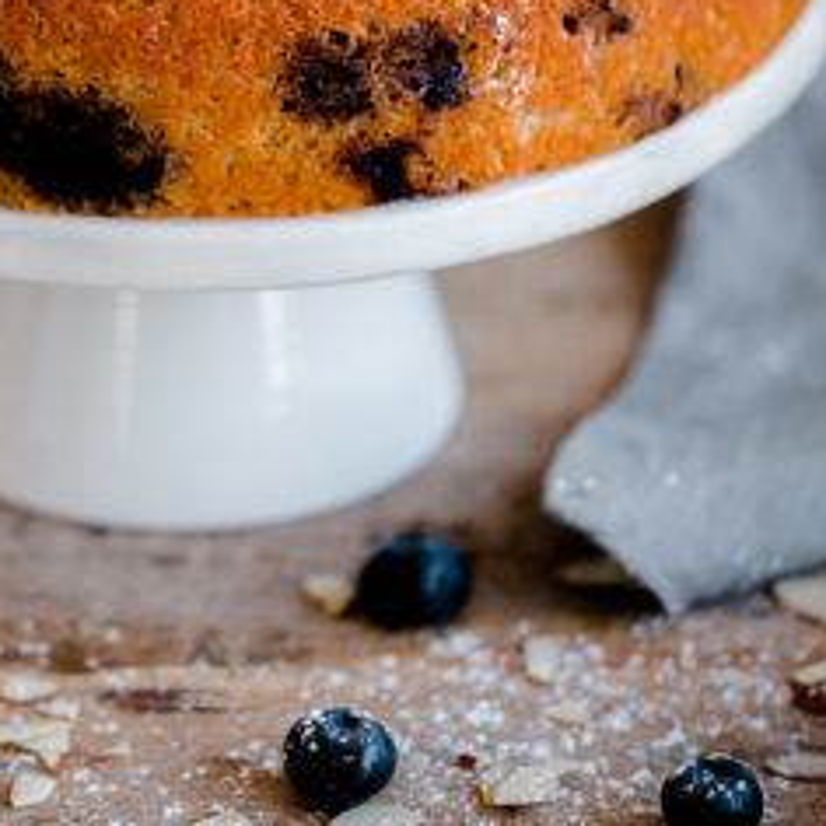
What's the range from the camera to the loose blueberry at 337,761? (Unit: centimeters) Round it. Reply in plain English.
The z-distance from the camera to the loose blueberry at 337,761 is 49 centimeters.

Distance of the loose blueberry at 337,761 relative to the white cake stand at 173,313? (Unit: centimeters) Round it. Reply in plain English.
A straight line from the white cake stand at 173,313 to the loose blueberry at 337,761 would be 8 centimeters long.

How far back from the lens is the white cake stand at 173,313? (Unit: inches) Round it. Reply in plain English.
The distance between the lens and the white cake stand at 173,313 is 21 inches.

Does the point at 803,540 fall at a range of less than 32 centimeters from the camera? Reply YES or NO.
NO

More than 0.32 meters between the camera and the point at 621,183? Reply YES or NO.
YES

